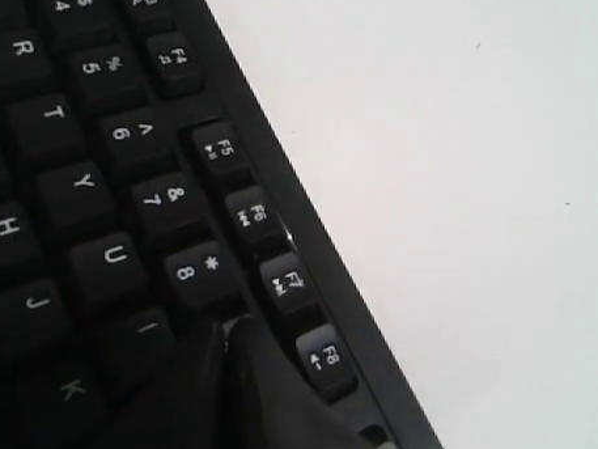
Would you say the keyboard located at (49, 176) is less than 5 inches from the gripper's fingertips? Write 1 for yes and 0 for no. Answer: 1
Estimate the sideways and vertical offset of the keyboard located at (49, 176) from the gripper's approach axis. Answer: left: 1.5 inches, up: 1.3 inches
